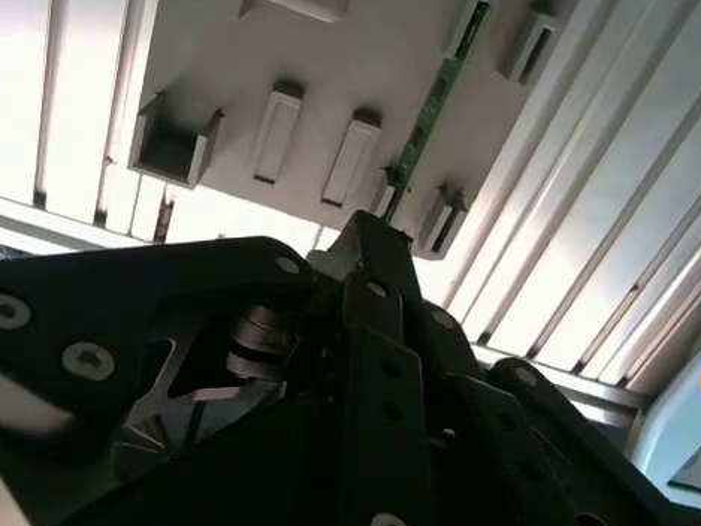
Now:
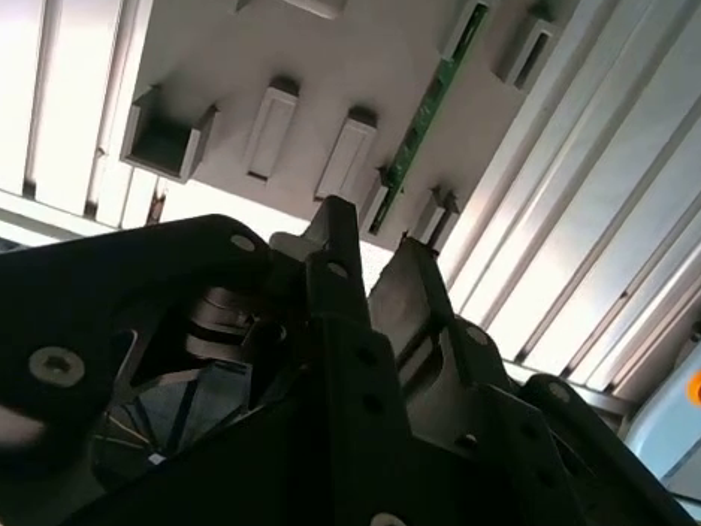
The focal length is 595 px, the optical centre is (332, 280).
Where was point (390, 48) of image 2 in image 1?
[393, 48]
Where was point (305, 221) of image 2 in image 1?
[315, 225]
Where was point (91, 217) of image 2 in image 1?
[101, 225]
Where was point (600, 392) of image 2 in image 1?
[613, 386]
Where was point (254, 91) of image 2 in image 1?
[259, 96]
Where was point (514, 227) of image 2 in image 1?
[522, 224]
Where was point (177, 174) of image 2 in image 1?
[185, 180]
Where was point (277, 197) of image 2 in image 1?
[284, 200]
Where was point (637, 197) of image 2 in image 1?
[645, 190]
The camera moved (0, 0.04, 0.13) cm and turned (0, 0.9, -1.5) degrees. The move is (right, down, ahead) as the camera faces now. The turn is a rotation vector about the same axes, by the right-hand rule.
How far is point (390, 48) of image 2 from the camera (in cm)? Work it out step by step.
In image 1: (393, 48)
Lens distortion: small
With the camera's turn undone = (393, 48) rotated by (0, -0.9, 1.5) degrees = (390, 50)
Disparity in y = 50 − 48 = 2 px, too small to triangulate
Estimated depth ≈ 31.8 cm
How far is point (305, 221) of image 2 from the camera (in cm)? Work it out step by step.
In image 1: (315, 225)
Lens distortion: small
With the camera's turn undone = (315, 225) rotated by (0, -0.9, 1.5) degrees = (307, 224)
Disparity in y = 224 − 221 = 3 px, too small to triangulate
Estimated depth ≈ 38.3 cm
